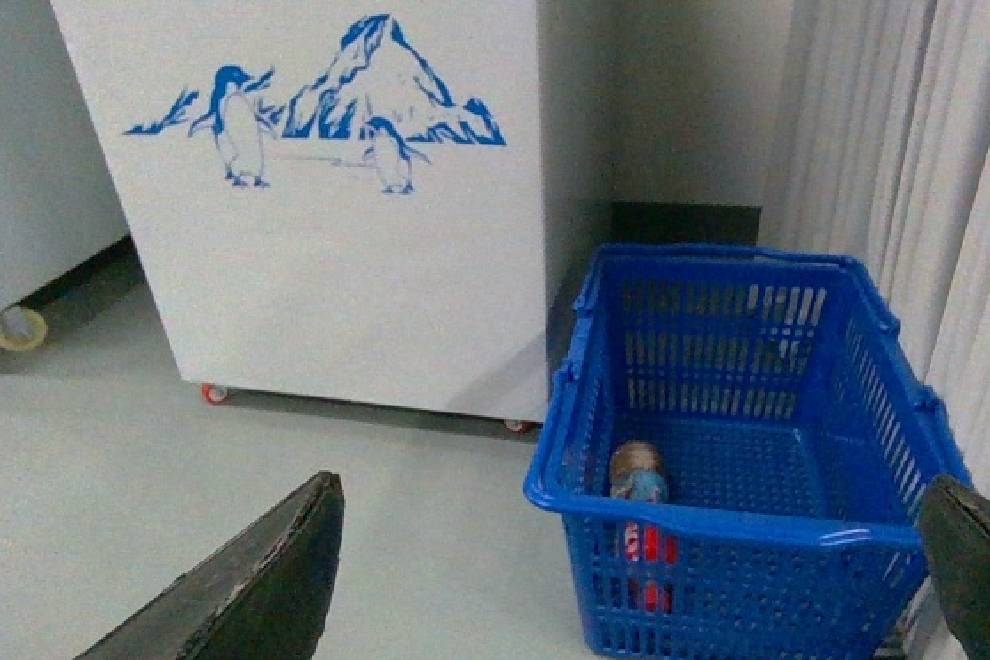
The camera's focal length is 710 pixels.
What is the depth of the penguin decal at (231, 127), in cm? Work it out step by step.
Real span ≈ 11.7 cm
Edge pixels: (226, 177), (238, 66)
Apparent span = √((238 - 226)² + (177 - 66)²) = 112 px
Distance = focal length · real span / apparent span = 710 · 11.7 / 112 = 74.2 cm
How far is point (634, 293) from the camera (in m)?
0.829
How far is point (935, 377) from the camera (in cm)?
59.2
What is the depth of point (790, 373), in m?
0.856
